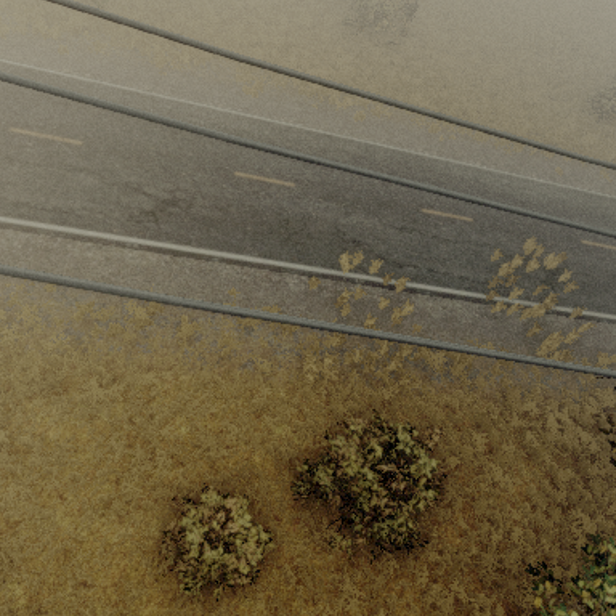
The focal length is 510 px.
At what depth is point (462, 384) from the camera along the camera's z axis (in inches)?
647

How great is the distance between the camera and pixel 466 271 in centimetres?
1875

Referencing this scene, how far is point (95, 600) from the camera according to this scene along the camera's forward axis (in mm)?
11899

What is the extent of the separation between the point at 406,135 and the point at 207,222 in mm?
10856

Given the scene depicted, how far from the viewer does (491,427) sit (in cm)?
1592

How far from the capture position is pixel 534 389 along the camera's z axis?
1691cm

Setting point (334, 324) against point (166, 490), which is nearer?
point (334, 324)

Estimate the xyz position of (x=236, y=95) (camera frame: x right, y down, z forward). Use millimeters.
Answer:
(-3022, -9142, 21222)

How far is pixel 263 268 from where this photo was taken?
16.9 metres

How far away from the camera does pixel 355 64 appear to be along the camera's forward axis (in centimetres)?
2445

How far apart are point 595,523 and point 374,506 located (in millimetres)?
7714

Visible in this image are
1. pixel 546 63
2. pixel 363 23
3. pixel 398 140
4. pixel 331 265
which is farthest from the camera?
pixel 546 63

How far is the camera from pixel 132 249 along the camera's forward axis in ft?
53.0

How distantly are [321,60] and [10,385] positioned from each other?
63.9 feet

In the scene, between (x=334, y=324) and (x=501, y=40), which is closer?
(x=334, y=324)

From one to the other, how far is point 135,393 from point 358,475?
6.22 metres

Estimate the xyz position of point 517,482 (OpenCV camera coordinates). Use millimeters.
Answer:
(6093, 4938, 15183)

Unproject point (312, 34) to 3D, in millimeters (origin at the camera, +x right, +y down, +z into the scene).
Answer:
(225, -14295, 25270)

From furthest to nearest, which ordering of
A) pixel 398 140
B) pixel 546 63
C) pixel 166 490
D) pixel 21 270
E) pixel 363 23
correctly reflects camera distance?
pixel 546 63 → pixel 363 23 → pixel 398 140 → pixel 166 490 → pixel 21 270

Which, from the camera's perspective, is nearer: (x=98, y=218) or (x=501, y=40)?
(x=98, y=218)

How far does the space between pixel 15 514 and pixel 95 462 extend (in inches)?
70.2

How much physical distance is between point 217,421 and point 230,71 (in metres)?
15.6

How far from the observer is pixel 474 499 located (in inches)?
585
